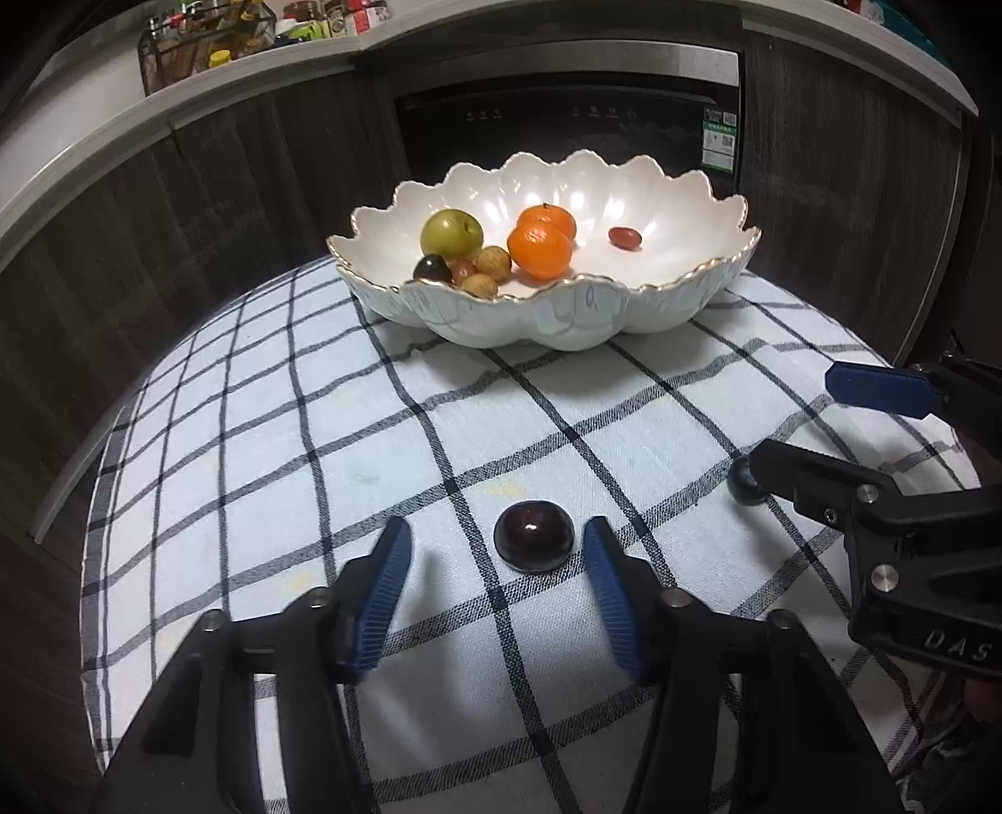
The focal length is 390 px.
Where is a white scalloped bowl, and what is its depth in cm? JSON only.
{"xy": [563, 319], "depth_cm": 15.3}
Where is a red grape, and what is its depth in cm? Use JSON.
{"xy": [624, 236], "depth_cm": 26.8}
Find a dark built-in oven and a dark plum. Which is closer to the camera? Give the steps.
Dark built-in oven: at (563, 119), depth ≈ 41.9 cm
Dark plum: at (533, 536), depth ≈ 12.4 cm
Compare the depths: 12.4 < 41.9
Closer to the camera: dark plum
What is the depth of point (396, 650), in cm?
11.9
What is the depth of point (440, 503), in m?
0.160
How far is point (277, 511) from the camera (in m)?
0.165
